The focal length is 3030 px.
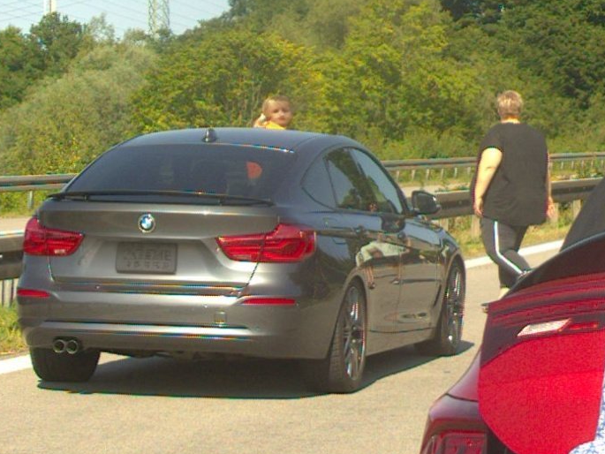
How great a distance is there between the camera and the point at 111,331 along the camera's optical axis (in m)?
16.3

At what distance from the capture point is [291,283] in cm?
1618

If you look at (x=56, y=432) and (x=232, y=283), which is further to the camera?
(x=232, y=283)

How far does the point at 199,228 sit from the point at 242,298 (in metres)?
0.46

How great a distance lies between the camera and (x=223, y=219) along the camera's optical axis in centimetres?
1622

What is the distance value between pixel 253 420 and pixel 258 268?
1038mm

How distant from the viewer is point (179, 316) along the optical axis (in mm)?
16032

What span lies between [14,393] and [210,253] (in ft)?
4.43

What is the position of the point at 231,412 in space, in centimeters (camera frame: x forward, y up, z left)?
(1582, -96, 37)

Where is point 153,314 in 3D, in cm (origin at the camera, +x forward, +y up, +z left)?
(1617, -46, 80)

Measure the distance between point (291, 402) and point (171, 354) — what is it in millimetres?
988

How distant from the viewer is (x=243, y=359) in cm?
1697

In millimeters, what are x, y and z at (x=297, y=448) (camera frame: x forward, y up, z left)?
(14113, -1024, 27)

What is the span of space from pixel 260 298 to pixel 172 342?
1.73ft

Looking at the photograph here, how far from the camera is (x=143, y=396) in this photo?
16.6m

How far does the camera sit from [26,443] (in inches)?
558

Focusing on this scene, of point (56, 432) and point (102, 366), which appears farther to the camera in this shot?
point (102, 366)

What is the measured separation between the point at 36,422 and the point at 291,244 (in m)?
1.90

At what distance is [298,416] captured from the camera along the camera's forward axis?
15.8 meters

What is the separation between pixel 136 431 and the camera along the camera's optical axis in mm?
14749
